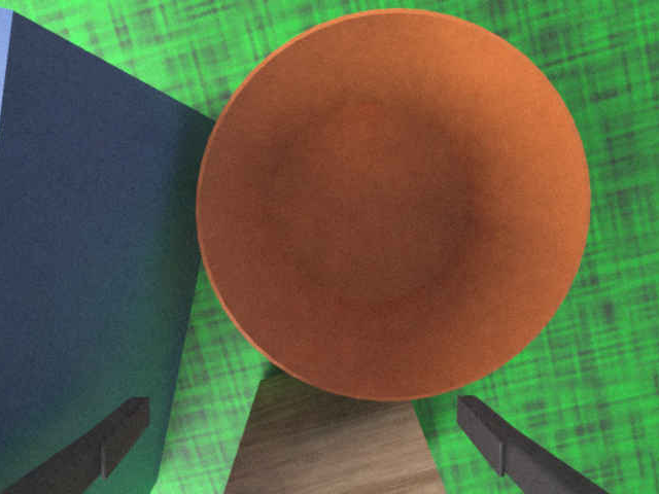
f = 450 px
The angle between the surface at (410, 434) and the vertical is 0 deg.
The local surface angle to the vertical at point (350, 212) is 90 deg.
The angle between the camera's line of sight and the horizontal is 82 deg.
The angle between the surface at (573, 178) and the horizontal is 84 deg.
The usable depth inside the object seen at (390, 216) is 7.4 centimeters.
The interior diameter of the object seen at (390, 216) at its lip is 13.4 centimeters.
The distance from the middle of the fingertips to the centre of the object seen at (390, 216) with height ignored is 6.8 centimeters.
